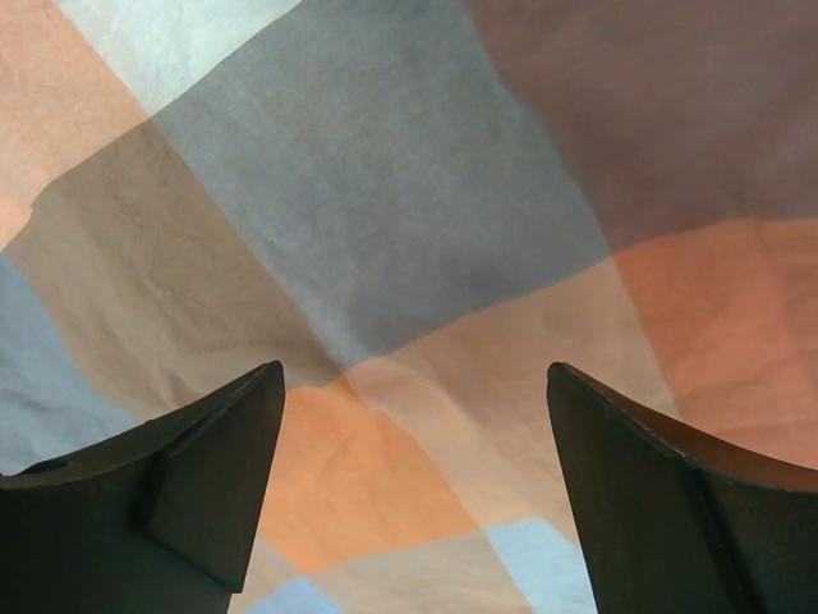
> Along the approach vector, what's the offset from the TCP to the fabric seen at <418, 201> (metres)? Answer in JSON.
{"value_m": 0.047}
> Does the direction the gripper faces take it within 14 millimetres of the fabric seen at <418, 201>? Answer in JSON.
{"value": false}
